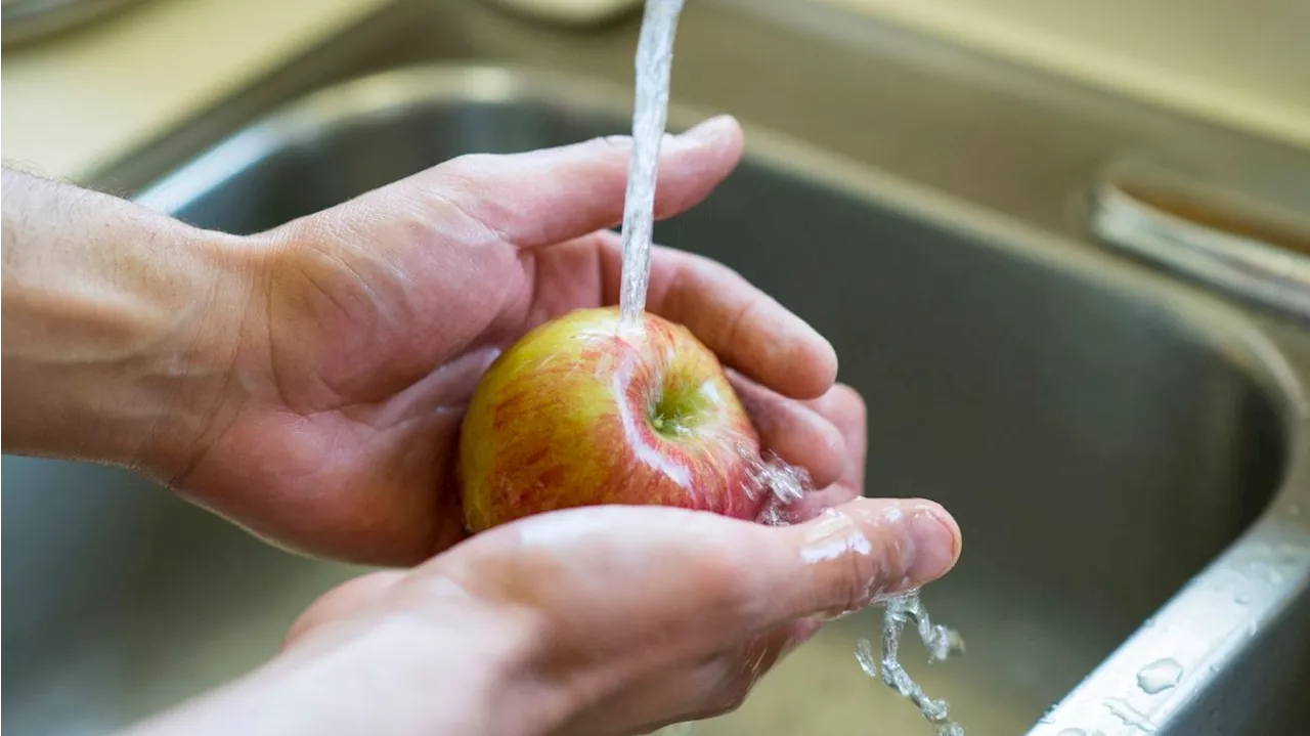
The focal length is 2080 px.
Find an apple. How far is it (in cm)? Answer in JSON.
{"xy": [606, 423], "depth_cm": 51.4}
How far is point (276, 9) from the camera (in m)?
0.759
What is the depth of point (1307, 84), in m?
0.674
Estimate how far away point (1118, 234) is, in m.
0.640
